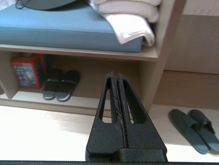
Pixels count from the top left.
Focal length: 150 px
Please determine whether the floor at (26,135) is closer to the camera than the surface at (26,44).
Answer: no
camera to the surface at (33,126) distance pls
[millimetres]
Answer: 825 mm
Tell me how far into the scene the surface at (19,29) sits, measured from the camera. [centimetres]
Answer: 60.3 cm
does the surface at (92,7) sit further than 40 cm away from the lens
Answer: yes
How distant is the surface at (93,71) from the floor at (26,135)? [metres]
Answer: 0.580 m
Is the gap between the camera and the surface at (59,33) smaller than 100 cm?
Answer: yes
